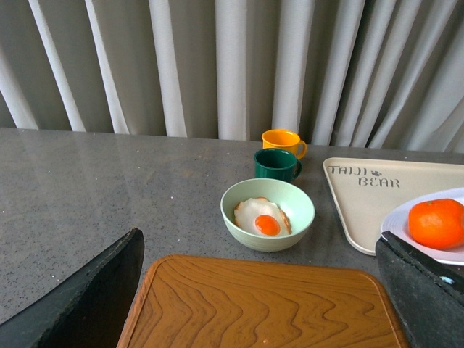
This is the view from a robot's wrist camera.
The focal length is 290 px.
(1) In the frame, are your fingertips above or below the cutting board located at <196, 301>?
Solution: Above
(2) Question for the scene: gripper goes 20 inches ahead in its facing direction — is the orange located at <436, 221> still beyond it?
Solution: No
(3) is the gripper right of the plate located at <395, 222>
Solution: No
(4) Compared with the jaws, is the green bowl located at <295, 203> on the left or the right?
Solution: Right
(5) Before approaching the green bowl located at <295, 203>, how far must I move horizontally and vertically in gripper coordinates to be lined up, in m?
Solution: Right 0.088 meters, down 0.182 meters
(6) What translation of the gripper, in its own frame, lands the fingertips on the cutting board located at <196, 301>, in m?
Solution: Left 0.047 meters, down 0.208 meters, forward 0.131 meters
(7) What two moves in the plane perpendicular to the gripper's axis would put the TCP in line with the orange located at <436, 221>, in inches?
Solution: Right 10.5 inches, down 6.9 inches
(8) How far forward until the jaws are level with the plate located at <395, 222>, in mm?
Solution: About 280 millimeters
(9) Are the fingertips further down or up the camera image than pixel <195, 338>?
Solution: Up
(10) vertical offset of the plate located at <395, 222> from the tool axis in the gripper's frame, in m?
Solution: Down 0.219 meters
